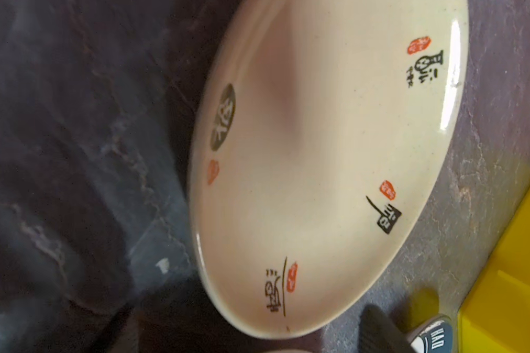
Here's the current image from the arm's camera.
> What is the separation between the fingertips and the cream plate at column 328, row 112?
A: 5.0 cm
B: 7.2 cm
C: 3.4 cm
B
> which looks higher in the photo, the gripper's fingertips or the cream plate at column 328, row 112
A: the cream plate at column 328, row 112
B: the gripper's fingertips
A
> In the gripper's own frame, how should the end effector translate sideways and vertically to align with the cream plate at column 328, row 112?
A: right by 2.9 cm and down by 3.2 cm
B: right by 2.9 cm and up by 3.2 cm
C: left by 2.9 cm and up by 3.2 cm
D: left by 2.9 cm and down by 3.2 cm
B
